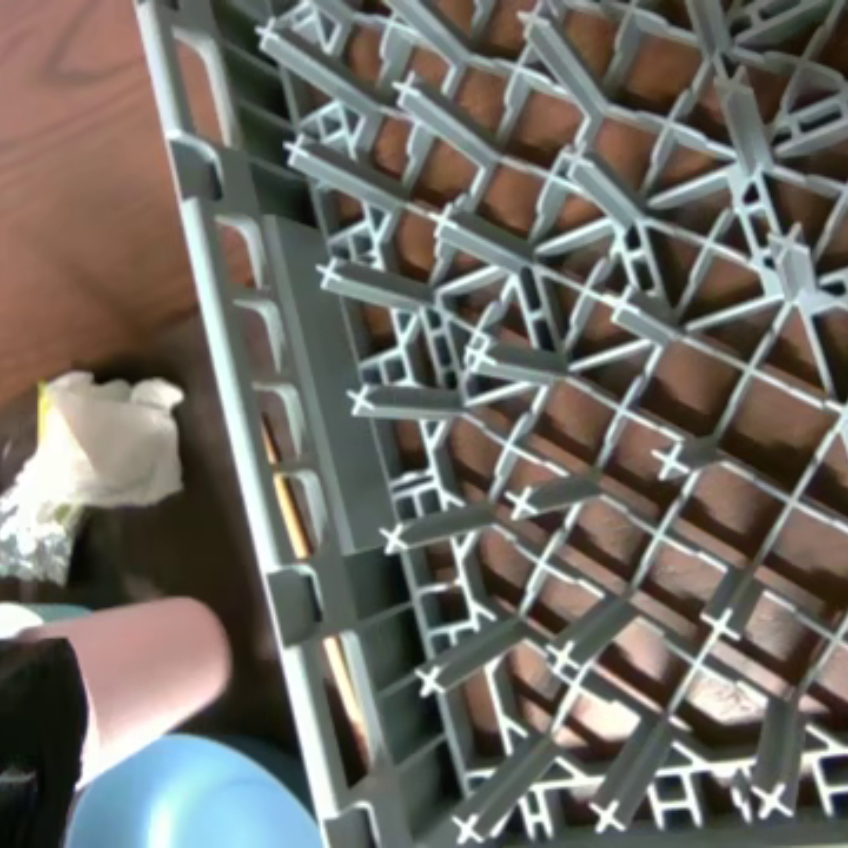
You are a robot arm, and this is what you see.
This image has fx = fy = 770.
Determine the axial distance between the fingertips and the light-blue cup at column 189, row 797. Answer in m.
Around 0.230 metres
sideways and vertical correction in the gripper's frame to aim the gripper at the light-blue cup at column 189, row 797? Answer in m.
0.168 metres to the left, 0.303 metres down
